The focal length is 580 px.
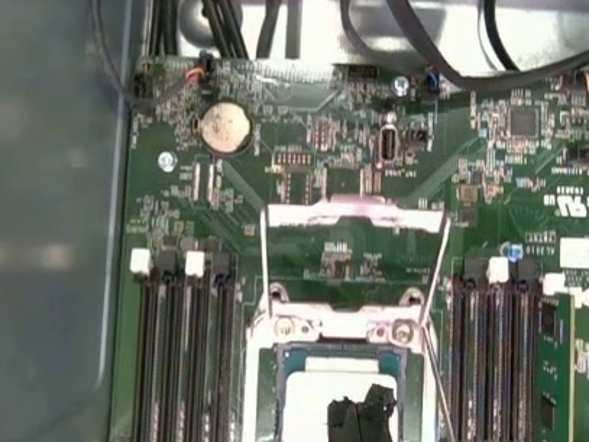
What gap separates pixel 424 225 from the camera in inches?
9.17

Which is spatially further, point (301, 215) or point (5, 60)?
point (301, 215)

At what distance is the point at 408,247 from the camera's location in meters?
0.235

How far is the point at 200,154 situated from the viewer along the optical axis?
0.239m

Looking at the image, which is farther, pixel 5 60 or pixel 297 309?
pixel 297 309

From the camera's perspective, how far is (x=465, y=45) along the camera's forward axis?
0.249 m

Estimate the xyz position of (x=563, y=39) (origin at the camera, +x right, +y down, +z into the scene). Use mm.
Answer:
(122, -82, 248)

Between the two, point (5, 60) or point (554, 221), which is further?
point (554, 221)

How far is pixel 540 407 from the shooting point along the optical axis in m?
0.221

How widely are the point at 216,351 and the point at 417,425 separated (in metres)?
0.086

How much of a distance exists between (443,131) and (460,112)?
1.1cm

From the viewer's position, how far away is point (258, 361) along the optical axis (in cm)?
23.4

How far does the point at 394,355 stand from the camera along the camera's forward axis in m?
0.228

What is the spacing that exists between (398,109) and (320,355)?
105 mm

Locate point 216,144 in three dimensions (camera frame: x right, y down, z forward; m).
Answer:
(-0.031, -0.031, 0.233)

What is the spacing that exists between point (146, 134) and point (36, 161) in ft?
0.240

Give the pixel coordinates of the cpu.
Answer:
(329, 390)

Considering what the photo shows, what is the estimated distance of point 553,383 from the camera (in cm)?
21.1
